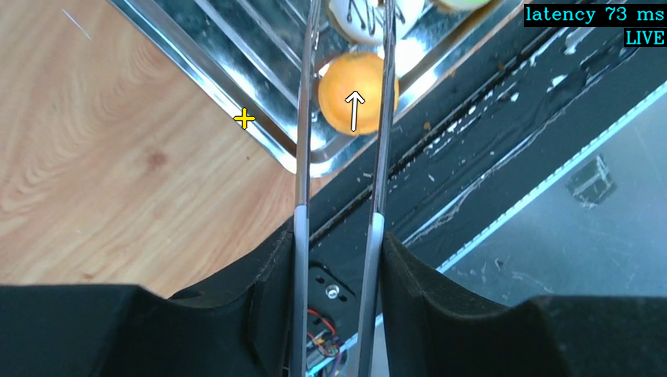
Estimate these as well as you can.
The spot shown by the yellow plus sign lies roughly 15.9 cm from the fingertips.
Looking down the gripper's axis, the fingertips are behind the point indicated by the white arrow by 13.8 cm.
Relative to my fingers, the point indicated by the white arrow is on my right.
